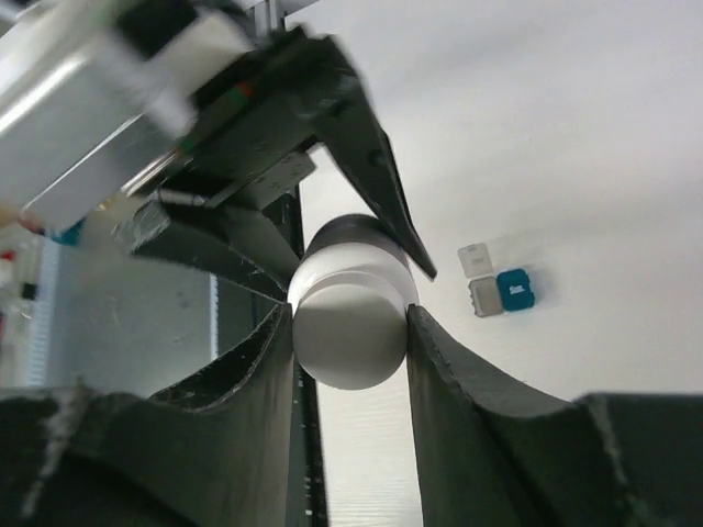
From the viewpoint of this photo, the containers located at (501, 292) are 424 mm away.
The camera's distance to the surface at (278, 36) comes out to 134 mm.
Out of the surface at (353, 300) and the surface at (642, 269), the one further from the camera is the surface at (642, 269).
